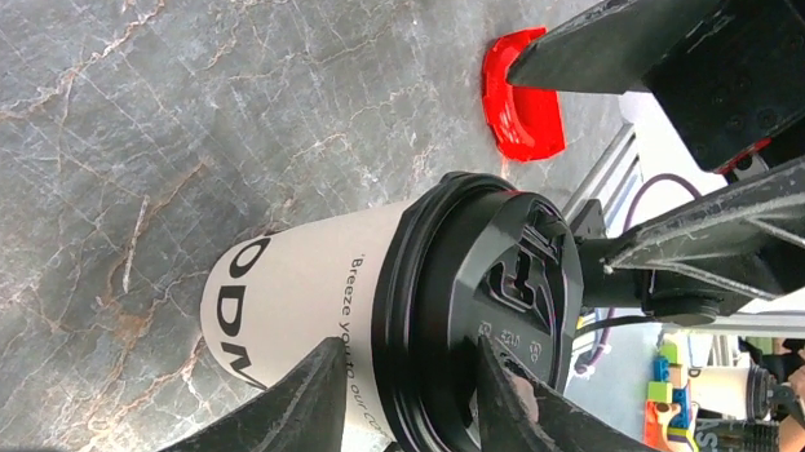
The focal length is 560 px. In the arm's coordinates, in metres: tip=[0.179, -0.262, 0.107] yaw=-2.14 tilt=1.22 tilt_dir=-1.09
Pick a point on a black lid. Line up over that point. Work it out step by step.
Black lid: at (485, 271)
Spot straight below the gripper: (241, 343)
Offset right in the image ≈ 0.007 m
Offset up in the image ≈ 0.020 m
Image right, in the arm's axes = (cos(yaw), sin(yaw)) = (cos(-2.14), sin(-2.14)) = (-0.539, -0.842)
Image up, in the arm's axes = (-sin(yaw), cos(yaw)) = (0.842, -0.539)
Move = offset right × image right + offset up × image up = 0.007 × (-0.539, -0.842) + 0.020 × (0.842, -0.539) = (0.013, -0.017) m
Goal = tip + move = (0.179, -0.262) + (0.013, -0.017) = (0.192, -0.279) m
Distance to move = √(0.013² + (-0.017)²) = 0.021 m
Lined up already (within 0.02 m)? 0.021 ≥ 0.02, so no
